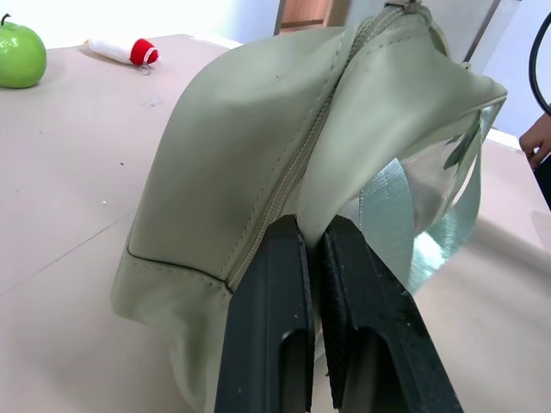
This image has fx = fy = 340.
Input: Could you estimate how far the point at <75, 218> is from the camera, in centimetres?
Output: 25.6 cm.
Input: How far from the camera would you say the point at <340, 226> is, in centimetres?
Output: 7.8 cm.
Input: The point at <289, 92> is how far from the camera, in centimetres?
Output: 9.7 cm.
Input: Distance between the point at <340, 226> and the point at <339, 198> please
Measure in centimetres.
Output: 0.7 cm.
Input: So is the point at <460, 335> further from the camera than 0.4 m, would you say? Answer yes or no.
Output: No.
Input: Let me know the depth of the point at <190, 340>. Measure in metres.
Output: 0.132 m.
